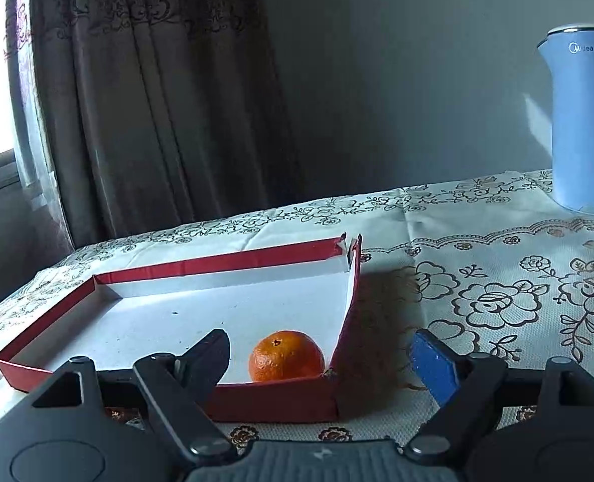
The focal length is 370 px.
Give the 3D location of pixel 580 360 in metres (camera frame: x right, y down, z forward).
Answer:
(0.167, 0.071, 0.167)

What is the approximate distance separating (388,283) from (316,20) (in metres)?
1.11

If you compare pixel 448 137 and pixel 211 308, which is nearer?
pixel 211 308

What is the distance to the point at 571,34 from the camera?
0.959 ft

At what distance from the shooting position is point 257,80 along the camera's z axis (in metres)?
1.25

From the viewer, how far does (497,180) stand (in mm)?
537

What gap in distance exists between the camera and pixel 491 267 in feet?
0.98

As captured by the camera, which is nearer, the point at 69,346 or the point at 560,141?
the point at 69,346

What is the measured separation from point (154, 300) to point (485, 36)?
3.261 feet

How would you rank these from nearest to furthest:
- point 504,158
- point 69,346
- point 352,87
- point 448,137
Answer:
point 69,346
point 504,158
point 448,137
point 352,87

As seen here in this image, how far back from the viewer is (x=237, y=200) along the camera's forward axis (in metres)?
1.18

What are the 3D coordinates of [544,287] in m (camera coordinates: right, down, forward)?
(0.190, 0.036, 0.243)

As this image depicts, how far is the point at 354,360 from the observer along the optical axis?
0.760 ft

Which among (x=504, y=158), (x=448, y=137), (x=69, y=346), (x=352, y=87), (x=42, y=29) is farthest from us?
(x=352, y=87)

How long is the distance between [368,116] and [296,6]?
482 millimetres

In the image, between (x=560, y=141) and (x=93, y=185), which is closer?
(x=560, y=141)

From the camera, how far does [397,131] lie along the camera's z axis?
1088 mm

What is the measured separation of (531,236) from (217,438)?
14.60 inches

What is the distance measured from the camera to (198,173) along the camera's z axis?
1024mm

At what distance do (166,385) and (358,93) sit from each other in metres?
1.18

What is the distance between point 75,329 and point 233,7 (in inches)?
47.45

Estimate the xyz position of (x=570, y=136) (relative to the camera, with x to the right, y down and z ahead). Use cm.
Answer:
(32.3, -12.8, 34.8)

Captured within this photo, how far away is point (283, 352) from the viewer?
201mm
